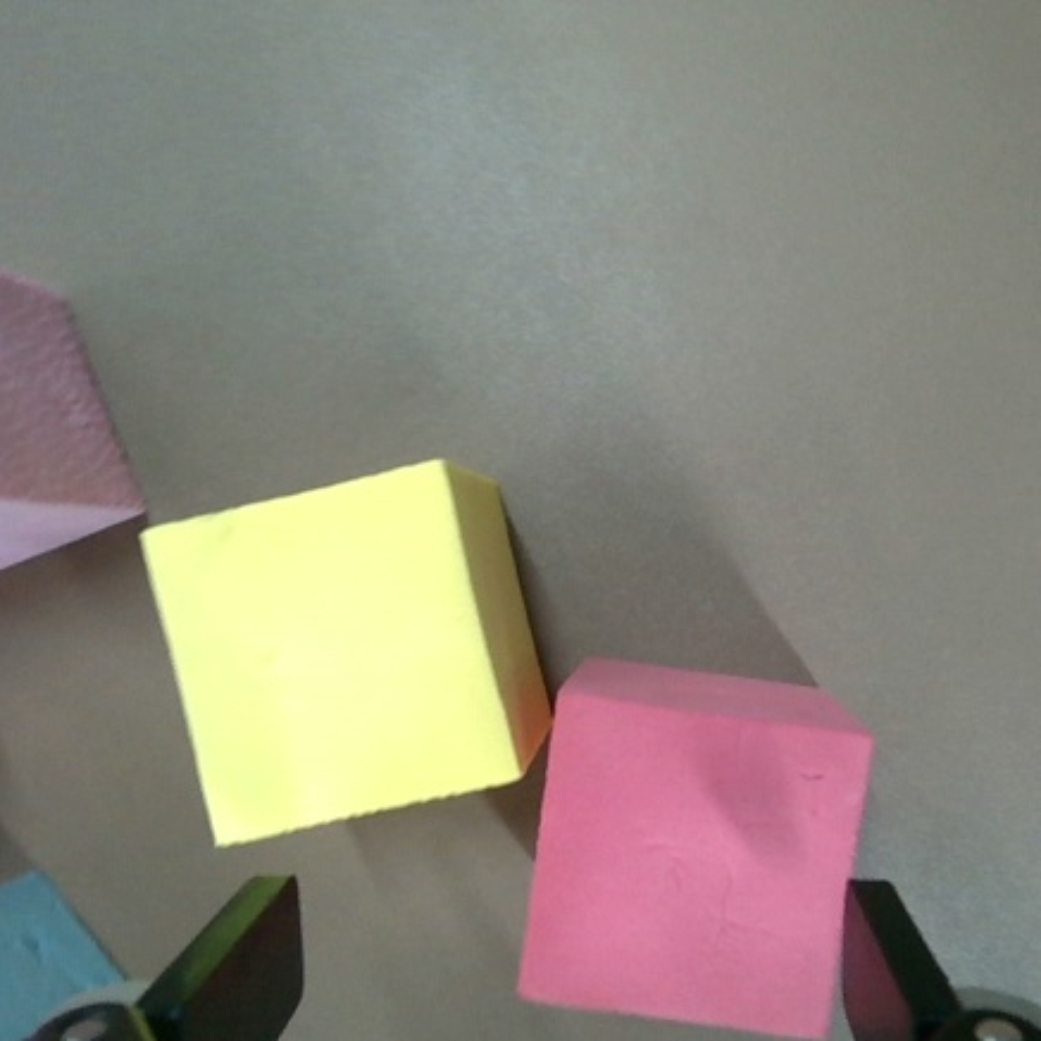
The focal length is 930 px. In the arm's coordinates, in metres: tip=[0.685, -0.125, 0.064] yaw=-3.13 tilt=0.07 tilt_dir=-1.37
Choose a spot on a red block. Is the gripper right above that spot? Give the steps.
Red block: pixel (694, 846)
Going straight down, the gripper lands at: (575, 912)
Error right in the image ≈ 0.022 m
Error up in the image ≈ 0.012 m
Image right, in the arm's axes = (cos(yaw), sin(yaw)) = (cos(-3.13), sin(-3.13)) = (-1.000, -0.012)
Image up, in the arm's axes = (-sin(yaw), cos(yaw)) = (0.012, -1.000)
Move = error right × image right + error up × image up = 0.022 × (-1.000, -0.012) + 0.012 × (0.012, -1.000) = (-0.022, -0.012) m
Target = tip + move = (0.685, -0.125) + (-0.022, -0.012) = (0.663, -0.137) m
Distance to move = √((-0.022)² + (-0.012)²) = 0.025 m
Lined up (within 0.02 m)? 0.025 ≥ 0.02, so no
